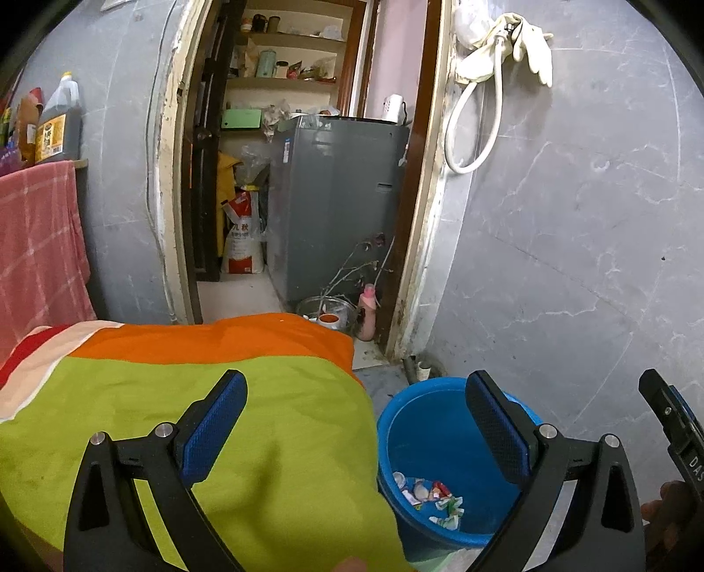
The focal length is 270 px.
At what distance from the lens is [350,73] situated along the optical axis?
1.39 meters

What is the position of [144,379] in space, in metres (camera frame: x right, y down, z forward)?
(-0.200, 0.080, 0.192)

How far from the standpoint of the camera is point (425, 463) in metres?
0.45

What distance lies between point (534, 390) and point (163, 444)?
747 mm

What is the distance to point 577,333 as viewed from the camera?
1.462 ft

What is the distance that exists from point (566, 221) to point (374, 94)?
4.553 ft

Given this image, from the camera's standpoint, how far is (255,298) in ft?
4.29

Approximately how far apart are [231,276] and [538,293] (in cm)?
149.0

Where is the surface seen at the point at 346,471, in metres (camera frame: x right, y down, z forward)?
(-0.004, 0.116, 0.152)

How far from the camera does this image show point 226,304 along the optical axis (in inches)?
48.20

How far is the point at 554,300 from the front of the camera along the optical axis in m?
0.51

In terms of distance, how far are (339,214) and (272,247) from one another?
0.48 metres

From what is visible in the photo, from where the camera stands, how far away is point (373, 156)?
3.215 ft

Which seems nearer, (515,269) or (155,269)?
(155,269)

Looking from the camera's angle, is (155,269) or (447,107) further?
(447,107)

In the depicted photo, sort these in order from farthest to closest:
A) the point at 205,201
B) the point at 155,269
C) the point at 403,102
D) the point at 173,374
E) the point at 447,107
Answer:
1. the point at 205,201
2. the point at 403,102
3. the point at 447,107
4. the point at 155,269
5. the point at 173,374

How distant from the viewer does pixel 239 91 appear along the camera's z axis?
1.29 metres

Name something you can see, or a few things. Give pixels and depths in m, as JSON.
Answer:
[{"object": "blue bucket", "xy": [423, 396], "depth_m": 0.367}, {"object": "striped cloth", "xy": [271, 411], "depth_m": 0.189}, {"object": "grey appliance", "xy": [335, 198], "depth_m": 1.010}]
